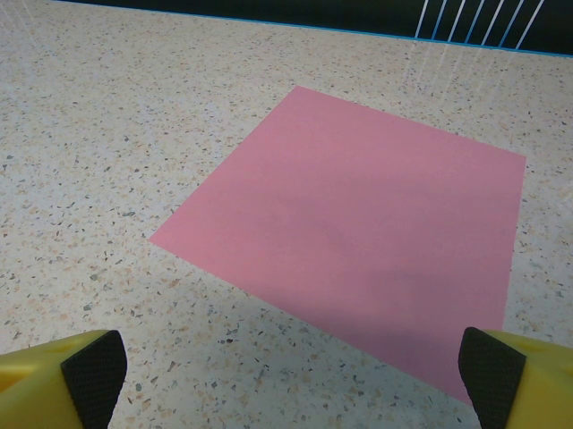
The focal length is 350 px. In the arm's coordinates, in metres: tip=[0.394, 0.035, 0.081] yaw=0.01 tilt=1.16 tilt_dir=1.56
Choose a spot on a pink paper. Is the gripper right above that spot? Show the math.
Pink paper: pixel (364, 219)
Where the gripper would land: (286, 409)
Offset right in the image ≈ 0.048 m
Offset up in the image ≈ 0.106 m
Image right, in the arm's axes = (cos(yaw), sin(yaw)) = (cos(0.01), sin(0.01)) = (1.000, 0.010)
Image up, in the arm's axes = (-sin(yaw), cos(yaw)) = (-0.010, 1.000)
Move = offset right · image right + offset up · image up = 0.048 · (1.000, 0.010) + 0.106 · (-0.010, 1.000) = (0.047, 0.106) m
Target = tip + move = (0.394, 0.035) + (0.047, 0.106) = (0.441, 0.141) m
Distance to move = √(0.047² + 0.106²) = 0.116 m
Lined up (within 0.02 m)? 0.116 ≥ 0.02, so no
